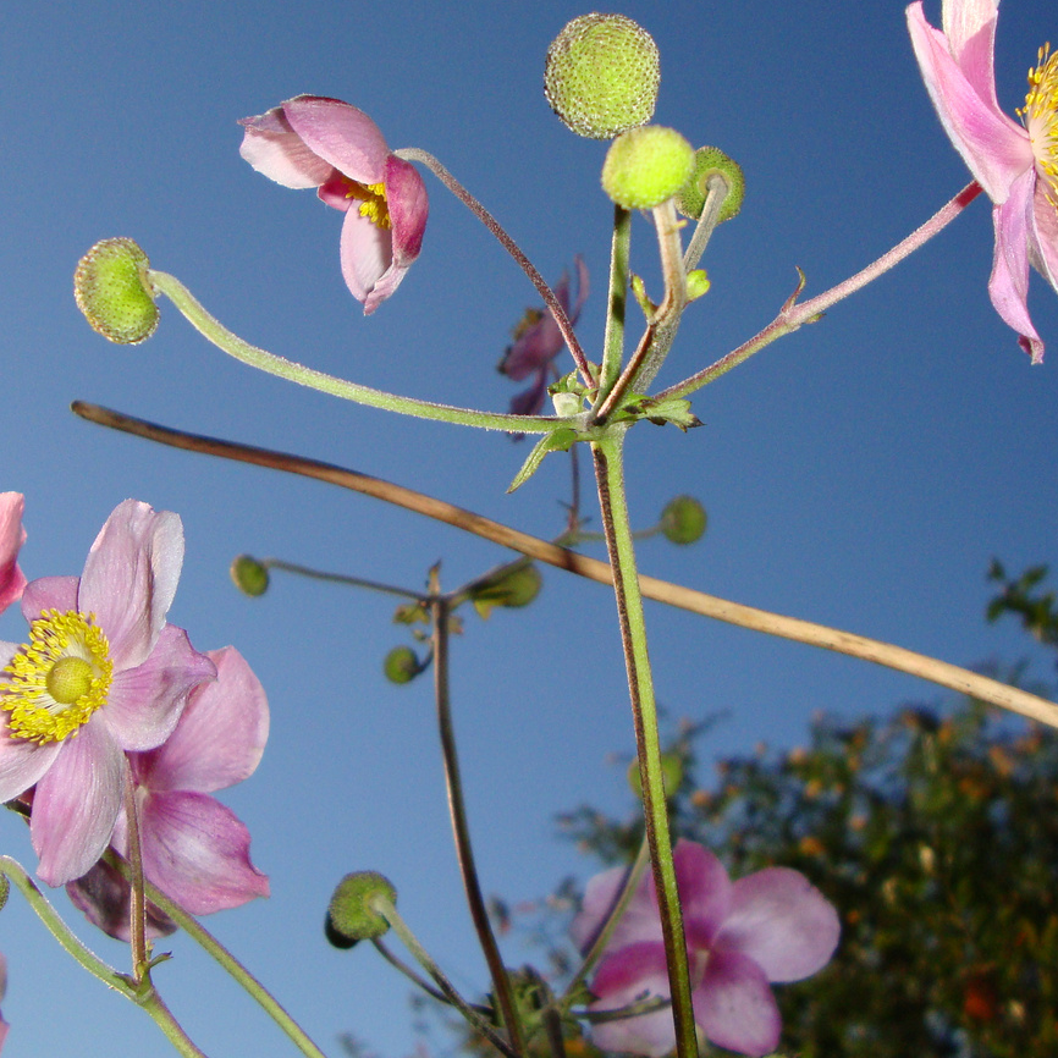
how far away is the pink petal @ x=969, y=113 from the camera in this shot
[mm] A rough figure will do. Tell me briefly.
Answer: Roughly 155 mm.
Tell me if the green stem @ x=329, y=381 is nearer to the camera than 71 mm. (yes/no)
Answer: No
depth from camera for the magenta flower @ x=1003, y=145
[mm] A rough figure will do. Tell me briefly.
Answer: The depth is 161 mm.
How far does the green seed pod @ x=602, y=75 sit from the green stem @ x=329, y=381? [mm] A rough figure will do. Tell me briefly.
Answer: roughly 43 mm
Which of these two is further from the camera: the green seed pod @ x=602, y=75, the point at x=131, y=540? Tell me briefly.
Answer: My answer is the point at x=131, y=540.
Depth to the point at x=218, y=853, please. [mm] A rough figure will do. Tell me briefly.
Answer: Approximately 179 mm.
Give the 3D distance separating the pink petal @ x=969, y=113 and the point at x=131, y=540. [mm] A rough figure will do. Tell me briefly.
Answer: It's about 111 mm.
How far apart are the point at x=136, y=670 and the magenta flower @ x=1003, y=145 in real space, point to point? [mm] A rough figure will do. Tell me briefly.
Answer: Somewhere around 122 mm.
